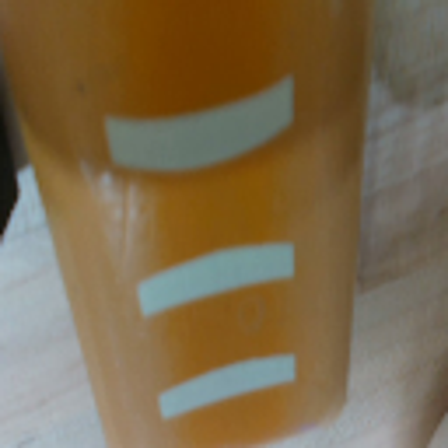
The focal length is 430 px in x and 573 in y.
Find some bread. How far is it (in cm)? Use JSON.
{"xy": [218, 229], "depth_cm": 5.9}
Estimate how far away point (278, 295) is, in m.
0.065
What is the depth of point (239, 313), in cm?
6.8
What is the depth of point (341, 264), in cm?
6.9
